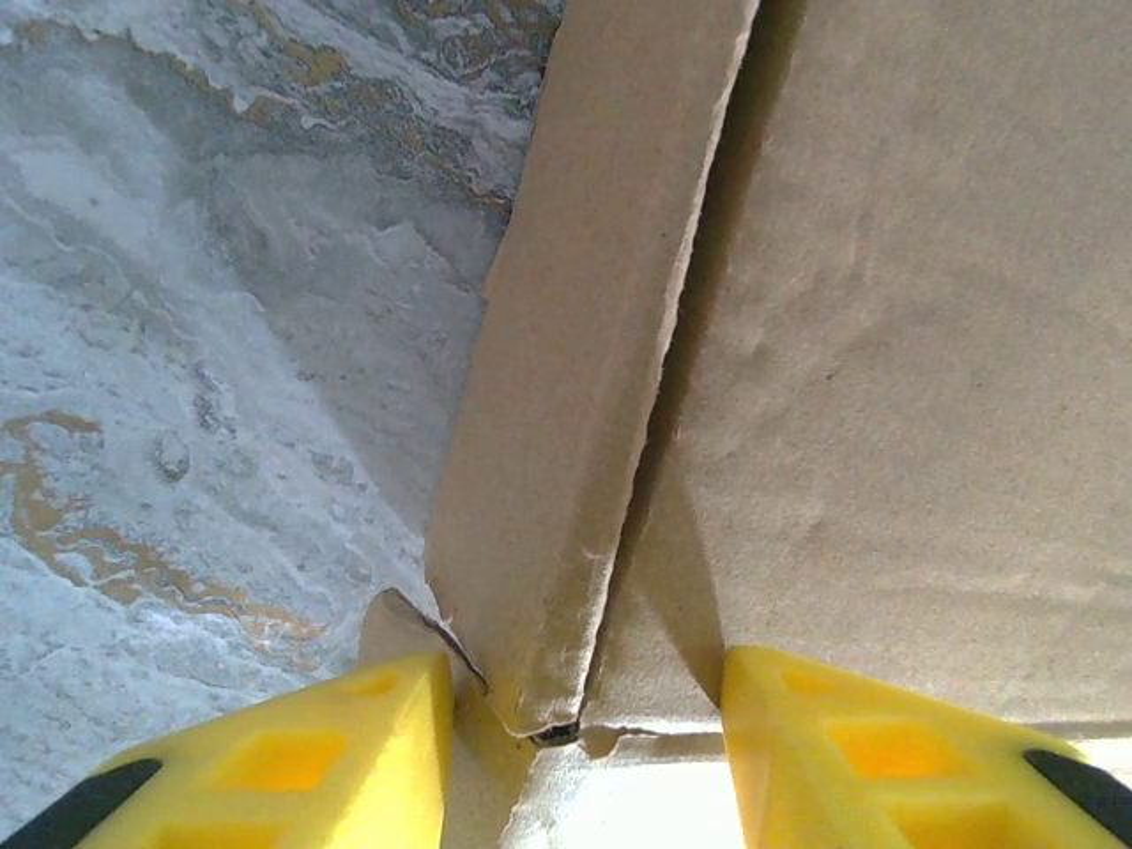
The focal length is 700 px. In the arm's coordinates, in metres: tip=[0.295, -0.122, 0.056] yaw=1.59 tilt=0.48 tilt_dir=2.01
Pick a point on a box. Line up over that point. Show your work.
Box: pixel (800, 397)
Where the gripper would land: (584, 686)
Error right in the image ~ 0.024 m
Error up in the image ~ 0.040 m
Image right, in the arm's axes = (cos(yaw), sin(yaw)) = (cos(1.59), sin(1.59)) = (-0.019, 1.000)
Image up, in the arm's axes = (-sin(yaw), cos(yaw)) = (-1.000, -0.019)
Move = error right * image right + error up * image up = 0.024 * (-0.019, 1.000) + 0.040 * (-1.000, -0.019) = (-0.040, 0.023) m
Target = tip + move = (0.295, -0.122) + (-0.040, 0.023) = (0.255, -0.099) m
Distance to move = sqrt((-0.040)**2 + 0.023**2) = 0.046 m
Lined up before the move (within 0.02 m)? 0.046 >= 0.02, so no
